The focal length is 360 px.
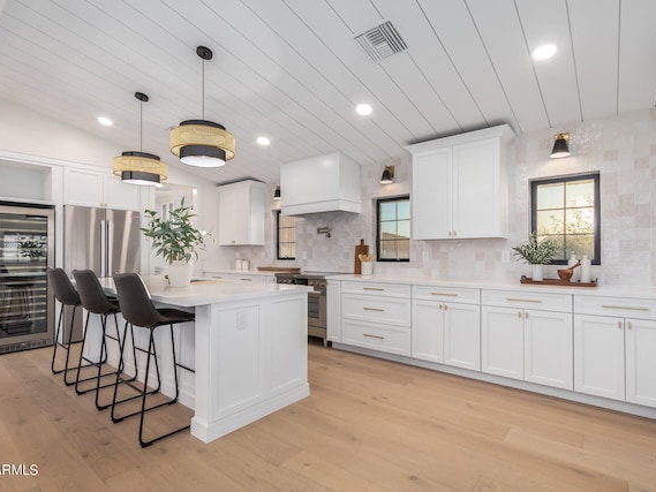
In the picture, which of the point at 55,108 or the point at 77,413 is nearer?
the point at 77,413

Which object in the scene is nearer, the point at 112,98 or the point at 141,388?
the point at 141,388

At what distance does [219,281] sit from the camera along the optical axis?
3.52m

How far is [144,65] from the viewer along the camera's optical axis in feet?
10.4

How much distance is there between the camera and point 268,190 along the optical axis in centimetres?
599

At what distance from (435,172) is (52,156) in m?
4.66

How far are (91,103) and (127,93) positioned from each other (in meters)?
0.64

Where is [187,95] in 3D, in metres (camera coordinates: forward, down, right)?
(3.56, -1.50, -1.39)

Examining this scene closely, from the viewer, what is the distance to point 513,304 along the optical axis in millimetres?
3033

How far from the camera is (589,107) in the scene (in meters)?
3.04

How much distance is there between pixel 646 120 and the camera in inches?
117

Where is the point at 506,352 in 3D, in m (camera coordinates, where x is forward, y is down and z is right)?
(3.07, 0.90, 1.52)

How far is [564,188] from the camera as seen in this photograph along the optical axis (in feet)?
11.3

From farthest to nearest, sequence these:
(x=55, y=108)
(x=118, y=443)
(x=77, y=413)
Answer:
(x=55, y=108) > (x=77, y=413) > (x=118, y=443)

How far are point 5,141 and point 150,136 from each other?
60.4 inches

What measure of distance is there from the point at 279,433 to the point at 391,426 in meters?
0.74

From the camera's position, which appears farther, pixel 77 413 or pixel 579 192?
pixel 579 192

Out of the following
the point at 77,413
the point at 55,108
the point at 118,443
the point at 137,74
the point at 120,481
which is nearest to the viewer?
the point at 120,481

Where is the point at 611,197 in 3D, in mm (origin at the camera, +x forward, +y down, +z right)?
(3121, -419, 2456)

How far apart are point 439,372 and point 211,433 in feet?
7.28

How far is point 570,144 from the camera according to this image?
3327 mm

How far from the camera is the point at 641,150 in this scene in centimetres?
300

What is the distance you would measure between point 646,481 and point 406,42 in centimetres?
292
